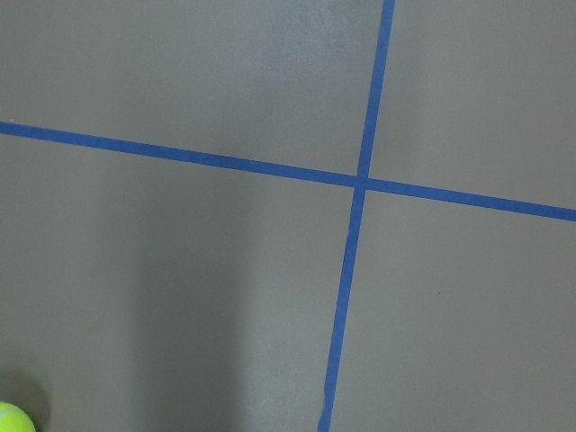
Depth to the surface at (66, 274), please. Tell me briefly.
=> 352 mm from the camera.
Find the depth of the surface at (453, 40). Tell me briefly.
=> It's roughly 358 mm from the lens.
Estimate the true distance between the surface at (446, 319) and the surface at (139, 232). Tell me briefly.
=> About 274 mm.
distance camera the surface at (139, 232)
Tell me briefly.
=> Its depth is about 353 mm.
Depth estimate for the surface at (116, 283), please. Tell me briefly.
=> Close to 353 mm.
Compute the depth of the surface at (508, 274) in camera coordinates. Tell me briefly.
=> It's 359 mm away.
